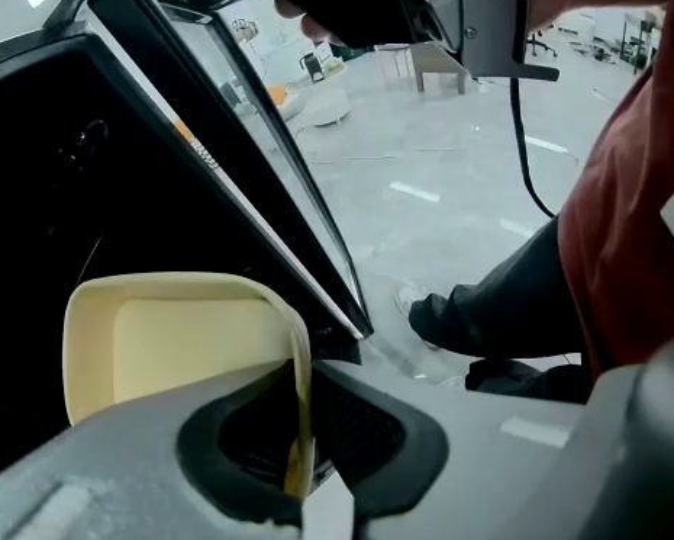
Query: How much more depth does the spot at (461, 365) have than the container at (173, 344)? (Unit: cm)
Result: about 63.2 cm
